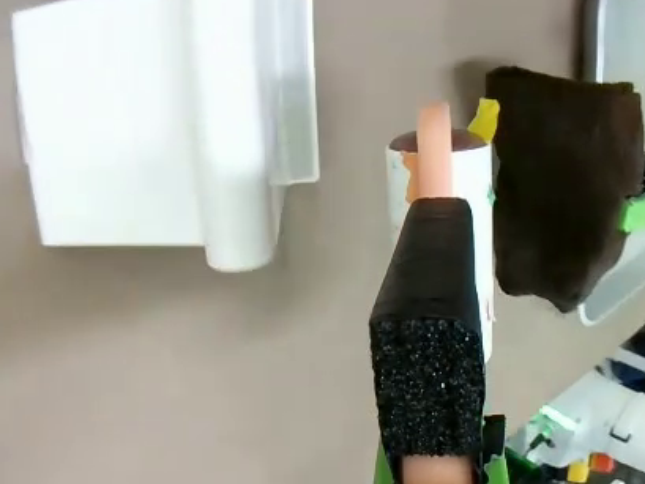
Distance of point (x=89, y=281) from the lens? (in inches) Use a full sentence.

In camera coordinates, point (x=89, y=281) has a depth of 10.2 inches.

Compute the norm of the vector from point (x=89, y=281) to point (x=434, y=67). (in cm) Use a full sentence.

A straight line from point (x=89, y=281) to point (x=434, y=67) would be 24.5 centimetres long.

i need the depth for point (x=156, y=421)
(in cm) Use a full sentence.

The camera is separated from point (x=156, y=421) by 30.1 centimetres.

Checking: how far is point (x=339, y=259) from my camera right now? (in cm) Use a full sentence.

Relative to the camera, point (x=339, y=259) sits at a depth of 35.1 centimetres.

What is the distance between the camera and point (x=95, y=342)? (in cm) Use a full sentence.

Point (x=95, y=342) is at a depth of 26.9 centimetres.

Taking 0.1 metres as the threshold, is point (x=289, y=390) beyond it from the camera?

Yep

